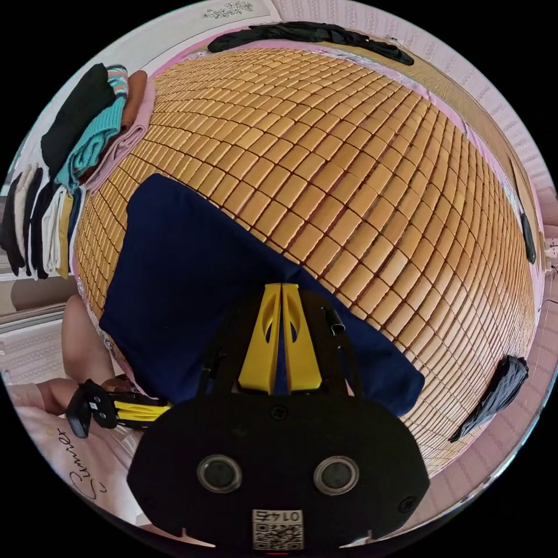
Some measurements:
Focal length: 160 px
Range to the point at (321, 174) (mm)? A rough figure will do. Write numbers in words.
one hundred sixty-one millimetres
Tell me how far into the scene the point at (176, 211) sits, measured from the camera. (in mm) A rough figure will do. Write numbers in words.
one hundred seventy-six millimetres
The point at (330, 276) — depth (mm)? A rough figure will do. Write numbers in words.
one hundred sixty-seven millimetres
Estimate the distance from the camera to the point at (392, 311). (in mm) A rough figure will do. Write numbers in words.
one hundred fifty-nine millimetres
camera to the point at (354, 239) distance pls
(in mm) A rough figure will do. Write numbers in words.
one hundred sixty-one millimetres
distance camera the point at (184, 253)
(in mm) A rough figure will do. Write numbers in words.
one hundred seventy-eight millimetres
